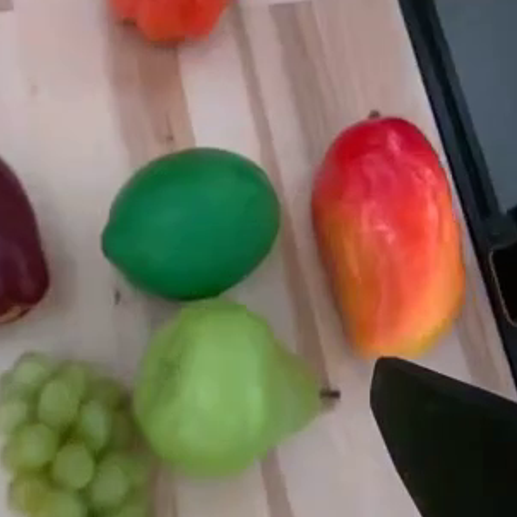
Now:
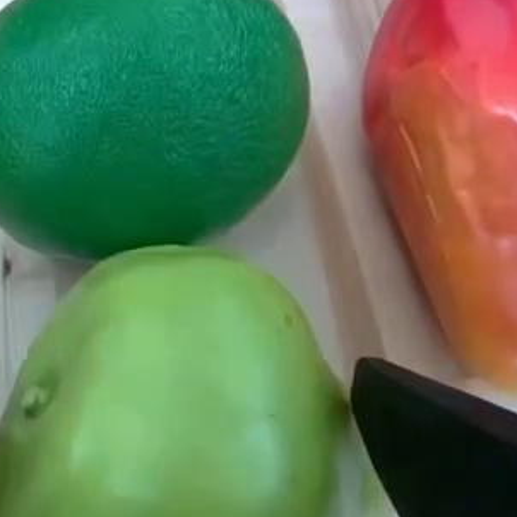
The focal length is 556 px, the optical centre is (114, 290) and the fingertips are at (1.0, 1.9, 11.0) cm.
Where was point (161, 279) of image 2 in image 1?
[216, 324]
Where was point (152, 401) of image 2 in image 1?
[214, 374]
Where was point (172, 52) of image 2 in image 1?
[214, 213]
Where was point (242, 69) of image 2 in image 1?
[247, 217]
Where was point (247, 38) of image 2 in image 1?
[250, 204]
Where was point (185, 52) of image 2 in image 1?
[220, 212]
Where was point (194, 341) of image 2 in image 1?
[229, 349]
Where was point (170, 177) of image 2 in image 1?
[214, 267]
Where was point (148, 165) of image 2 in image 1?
[203, 262]
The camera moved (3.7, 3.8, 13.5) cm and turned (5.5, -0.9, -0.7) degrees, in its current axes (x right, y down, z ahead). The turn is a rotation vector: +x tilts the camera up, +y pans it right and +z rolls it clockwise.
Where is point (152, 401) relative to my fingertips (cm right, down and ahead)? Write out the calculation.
Same point in image 1: (214, 374)
Lens distortion: small
Without the rotation = (214, 374) rotated by (-5.5, 0.9, 0.7) degrees = (224, 431)
Disparity in x = 224 - 152 = 72 px
Pixels from centre = 224 - 114 = 110 px
Depth = (focal length × move right - pixels from centre × move ahead) / disparity = (556 × 3.7 - 110 × 13.5) / 72 = (2057.2 - 1485) / 72 = 572.2 / 72 = 7.9 cm
Right of the camera = (x - centre x) × depth / focal length = (152 - 114) × 7.9 / 556 = 0.5 cm
Down from the camera = (y - centre y) × depth / focal length = (401 - 290) × 7.9 / 556 = 1.6 cm
From the fingertips = (right, down, depth) - fingertips = (0.5, 1.6, 7.9) - (1.0, 1.9, 11.0) = (-0.5, -0.3, -3.1) cm
Between the fingers? maybe
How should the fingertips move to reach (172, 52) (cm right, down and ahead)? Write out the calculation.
Same point in image 1: (214, 213)
Lens distortion: small
Without the rotation = (214, 213) rotated by (-5.5, 0.9, 0.7) degrees = (223, 268)
Disparity in y = 268 - 52 = 216 px
Pixels from centre = 268 - 290 = -22 px
Depth = (focal length × move down - pixels from centre × move ahead) / disparity = (556 × 3.8 - (-22) × 13.5) / 216 = (2112.8 - (-297)) / 216 = 2409.8 / 216 = 11.2 cm
Right of the camera = (x - centre x) × depth / focal length = (172 - 114) × 11.2 / 556 = 1.2 cm
Down from the camera = (y - centre y) × depth / focal length = (52 - 290) × 11.2 / 556 = -4.8 cm
From the fingertips = (right, down, depth) - fingertips = (1.2, -4.8, 11.2) - (1.0, 1.9, 11.0) = (0.2, -6.7, 0.2) cm
Between the fingers? no
